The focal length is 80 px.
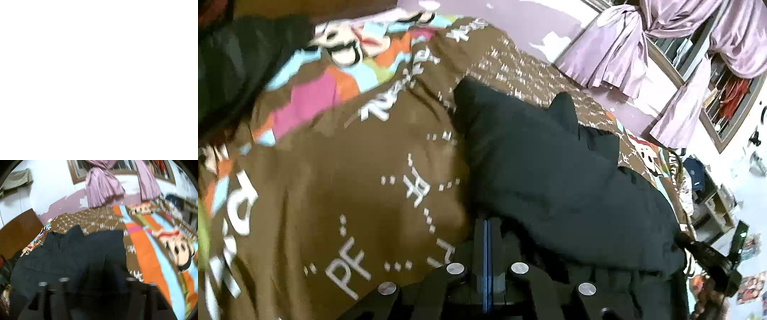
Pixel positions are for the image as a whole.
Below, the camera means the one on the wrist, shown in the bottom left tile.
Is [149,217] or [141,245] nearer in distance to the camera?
[141,245]

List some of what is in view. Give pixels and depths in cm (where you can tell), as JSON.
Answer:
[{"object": "wooden headboard", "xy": [18, 231]}, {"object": "bedspread", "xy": [148, 252], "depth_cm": 20.1}]

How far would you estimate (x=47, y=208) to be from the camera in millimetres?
934

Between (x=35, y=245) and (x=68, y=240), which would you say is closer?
(x=68, y=240)

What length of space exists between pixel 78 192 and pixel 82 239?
0.887 meters

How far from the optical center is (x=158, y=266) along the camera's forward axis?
0.159 m

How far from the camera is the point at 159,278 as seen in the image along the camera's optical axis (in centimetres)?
13.4

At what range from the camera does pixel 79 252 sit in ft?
0.741

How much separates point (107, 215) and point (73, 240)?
0.268 meters

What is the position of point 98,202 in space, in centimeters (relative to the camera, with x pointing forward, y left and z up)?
(82.6, -1.1, 53.3)

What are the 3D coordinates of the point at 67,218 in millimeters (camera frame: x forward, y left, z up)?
(737, 328, 293)

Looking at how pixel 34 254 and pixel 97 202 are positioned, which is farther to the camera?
pixel 97 202

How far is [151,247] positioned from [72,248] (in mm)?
273

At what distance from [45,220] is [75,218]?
0.793 meters

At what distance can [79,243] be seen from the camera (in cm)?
26.4

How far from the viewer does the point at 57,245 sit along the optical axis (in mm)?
315

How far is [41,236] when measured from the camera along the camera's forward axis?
26.50 inches

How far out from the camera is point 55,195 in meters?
0.807
